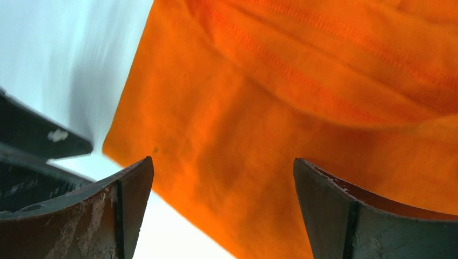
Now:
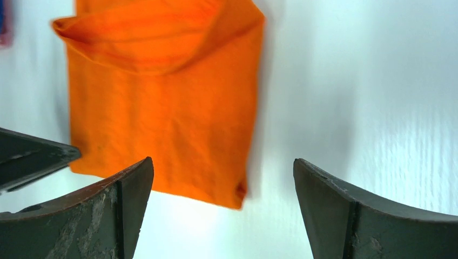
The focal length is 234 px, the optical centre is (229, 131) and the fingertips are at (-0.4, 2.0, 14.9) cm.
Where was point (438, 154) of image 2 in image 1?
out of view
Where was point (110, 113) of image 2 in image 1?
[191, 114]
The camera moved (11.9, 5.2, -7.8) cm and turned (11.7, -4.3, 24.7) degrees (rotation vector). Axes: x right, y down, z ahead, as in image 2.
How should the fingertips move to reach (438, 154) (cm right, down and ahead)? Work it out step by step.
Same point in image 1: out of view, so can't triangulate
Depth by eye ≈ 14.5 cm
Right of the camera ≈ 13.1 cm
Down from the camera ≈ 1.4 cm
From the fingertips = (right, down, depth) − fingertips = (13.1, 1.4, 14.5) − (-0.4, 2.0, 14.9) = (13.5, -0.6, -0.4) cm
Is that point where the fingertips would close? no
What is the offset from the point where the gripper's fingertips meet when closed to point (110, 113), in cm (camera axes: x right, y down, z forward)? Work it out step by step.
Same point in image 1: (191, 114)
Lens distortion: small
Corrected for the turn = (191, 114) rotated by (-11.7, 4.3, -24.7) degrees = (215, 174)
Parallax in x = 215 − 110 = 105 px
Pixels from centre = 215 − 229 = -14 px
Depth = (focal length × move right − pixels from centre × move ahead) / parallax = (234 × 11.9 − (-14) × (-7.8)) / 105 = (2784.6 − 109.2) / 105 = 2675.4 / 105 = 25.5 cm
Right of the camera = (x − centre x) × depth / focal length = (110 − 229) × 25.5 / 234 = -13.0 cm
Down from the camera = (y − centre y) × depth / focal length = (113 − 131) × 25.5 / 234 = -2.0 cm
From the fingertips = (right, down, depth) − fingertips = (-13.0, -2.0, 25.5) − (-0.4, 2.0, 14.9) = (-12.6, -4.0, 10.6) cm
Is that point where the fingertips would close? no
